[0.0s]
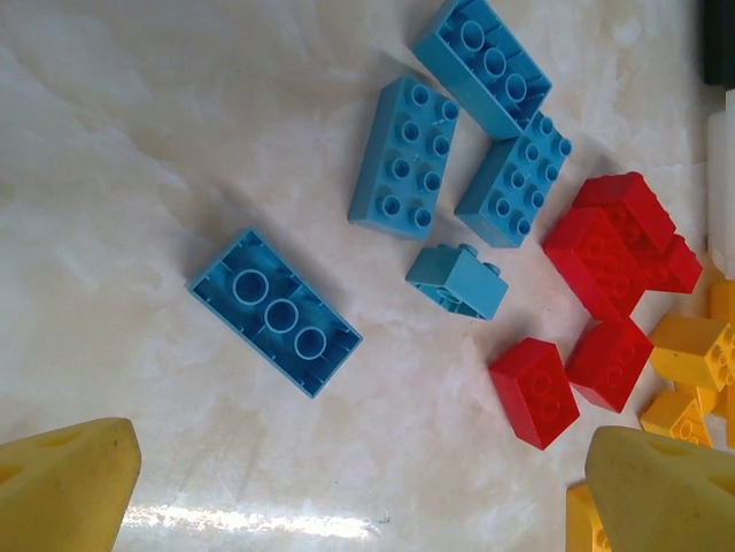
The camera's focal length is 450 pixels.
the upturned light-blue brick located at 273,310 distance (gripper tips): 4 inches.
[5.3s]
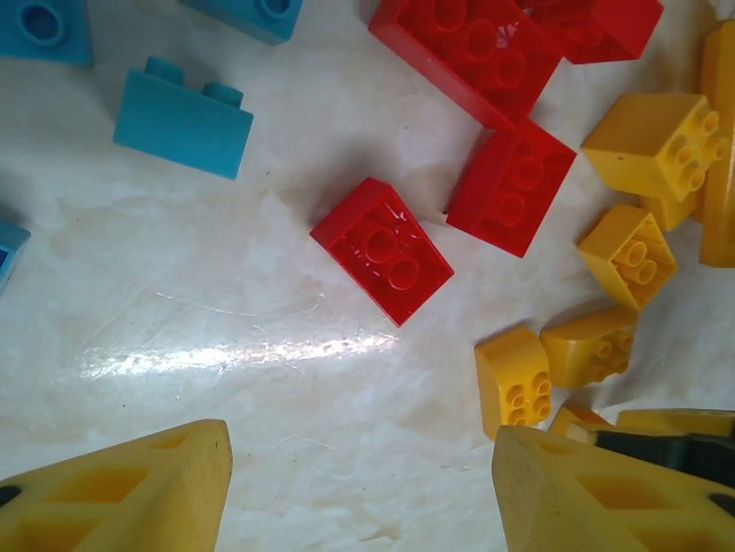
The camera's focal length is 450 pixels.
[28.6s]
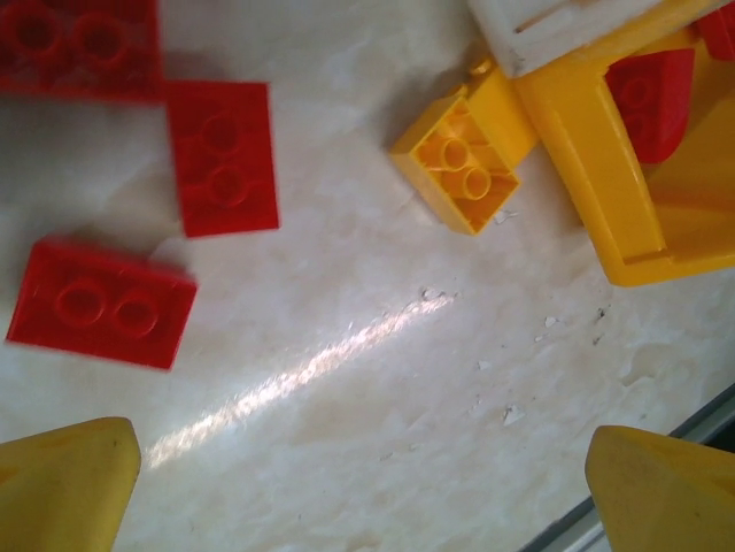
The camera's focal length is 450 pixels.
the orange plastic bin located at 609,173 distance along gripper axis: 5 inches.
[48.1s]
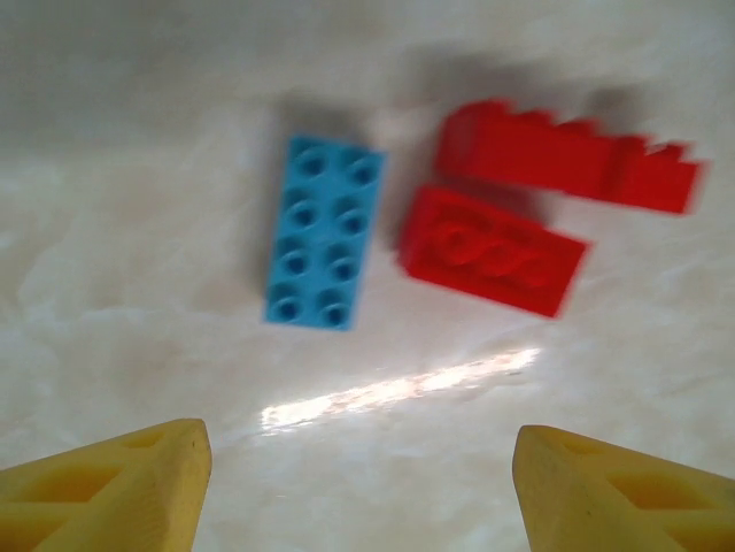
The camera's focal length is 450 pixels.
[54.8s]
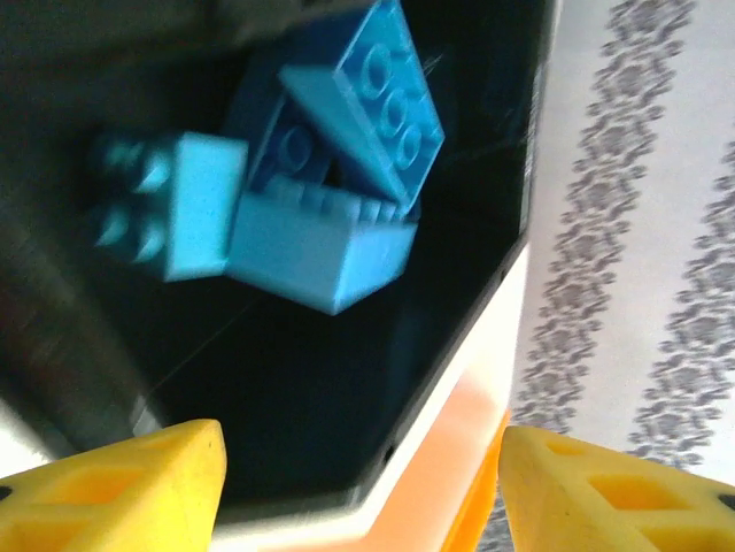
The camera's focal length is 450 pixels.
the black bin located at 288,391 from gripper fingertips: 2 inches.
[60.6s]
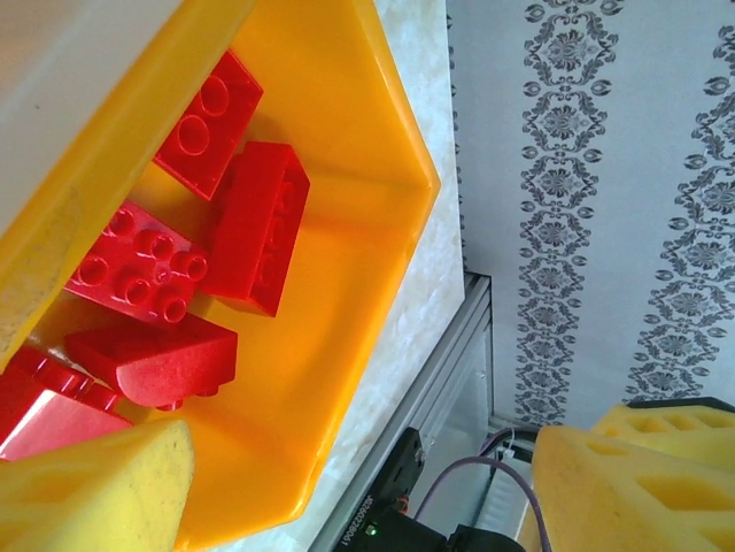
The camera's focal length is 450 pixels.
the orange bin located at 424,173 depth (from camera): 7 inches.
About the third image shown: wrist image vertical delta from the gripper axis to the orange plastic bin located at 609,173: Up by 1 inch.
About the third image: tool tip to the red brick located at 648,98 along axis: 6 inches.
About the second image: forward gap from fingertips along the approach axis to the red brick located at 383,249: 3 inches.
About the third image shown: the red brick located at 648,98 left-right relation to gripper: Right.
